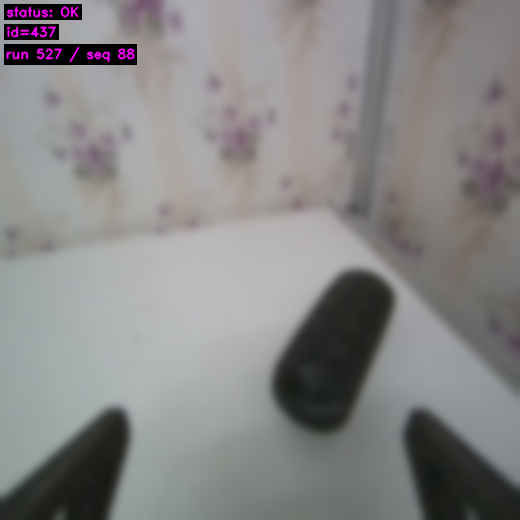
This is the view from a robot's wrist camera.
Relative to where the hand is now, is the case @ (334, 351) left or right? Right, I think.
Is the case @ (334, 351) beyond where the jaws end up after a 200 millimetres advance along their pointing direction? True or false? false
